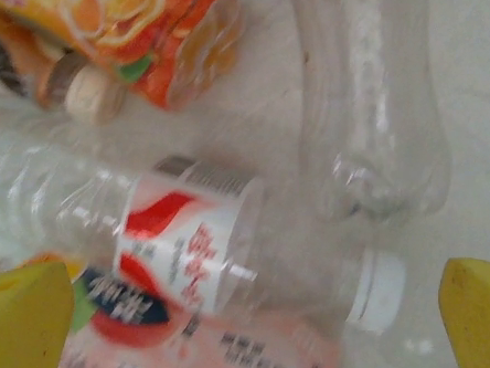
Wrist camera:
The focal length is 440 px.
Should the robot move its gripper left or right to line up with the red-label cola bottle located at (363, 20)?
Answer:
Right.
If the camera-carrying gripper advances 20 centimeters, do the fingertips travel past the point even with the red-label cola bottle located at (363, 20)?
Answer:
Yep.
